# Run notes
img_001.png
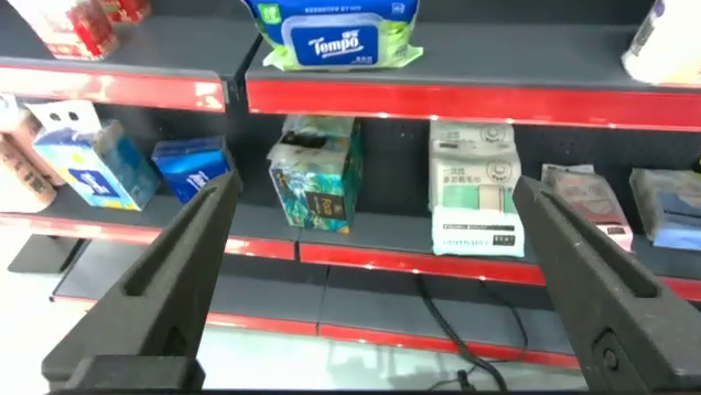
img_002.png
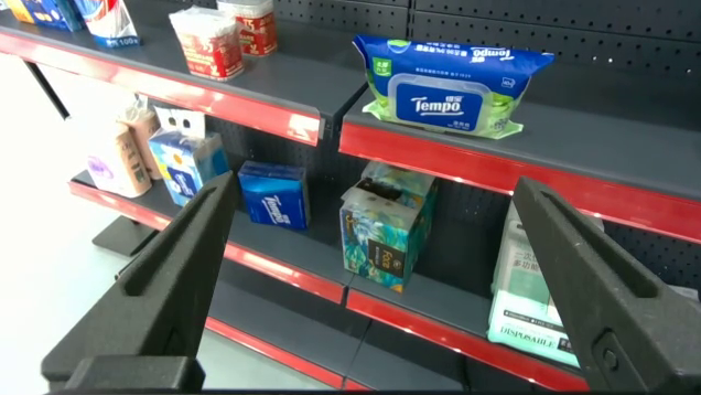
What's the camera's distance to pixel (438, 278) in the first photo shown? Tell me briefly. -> I'd say 99.3 centimeters.
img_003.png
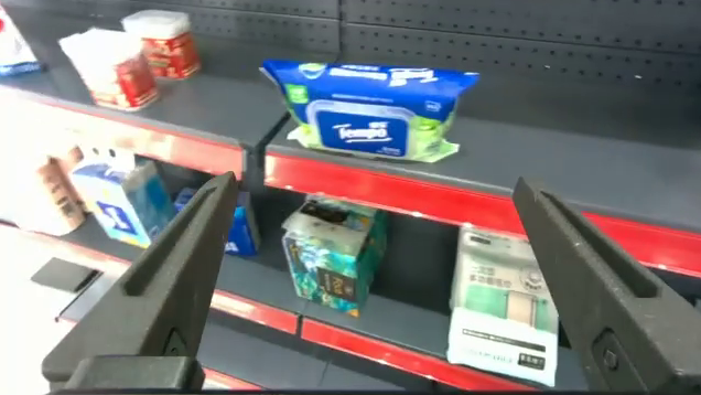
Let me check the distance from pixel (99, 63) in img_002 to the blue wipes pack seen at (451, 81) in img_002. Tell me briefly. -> roughly 53.8 centimeters
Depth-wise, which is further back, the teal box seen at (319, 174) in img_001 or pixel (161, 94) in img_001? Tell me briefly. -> The teal box seen at (319, 174) in img_001, it's more distant.
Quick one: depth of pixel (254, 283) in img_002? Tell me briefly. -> Depth: 102.3 centimeters.
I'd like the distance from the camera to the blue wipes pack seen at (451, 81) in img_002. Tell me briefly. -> Estimated at 36.6 centimeters.
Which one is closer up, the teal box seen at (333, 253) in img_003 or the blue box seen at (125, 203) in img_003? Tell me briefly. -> Should be the teal box.
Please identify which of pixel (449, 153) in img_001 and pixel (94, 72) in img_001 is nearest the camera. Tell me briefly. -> Pixel (94, 72) in img_001, it seems.
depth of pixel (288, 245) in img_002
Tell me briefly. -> I'd estimate 74.6 centimeters.
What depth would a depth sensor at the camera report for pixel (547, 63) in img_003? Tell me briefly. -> Somewhere near 51.3 centimeters.
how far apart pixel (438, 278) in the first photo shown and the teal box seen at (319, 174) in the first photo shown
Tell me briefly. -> My estimate is 56.7 centimeters.
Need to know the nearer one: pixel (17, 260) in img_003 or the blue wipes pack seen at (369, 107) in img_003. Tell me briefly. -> The blue wipes pack seen at (369, 107) in img_003 is closest.
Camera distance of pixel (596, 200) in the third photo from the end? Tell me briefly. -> The camera is 71.5 centimeters from pixel (596, 200) in the third photo from the end.
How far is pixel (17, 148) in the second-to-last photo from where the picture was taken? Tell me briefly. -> It's 141.5 centimeters away.
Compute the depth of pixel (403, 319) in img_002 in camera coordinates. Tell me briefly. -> Pixel (403, 319) in img_002 sits about 64.8 centimeters away.
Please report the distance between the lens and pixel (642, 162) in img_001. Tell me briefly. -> Approximately 78.2 centimeters.
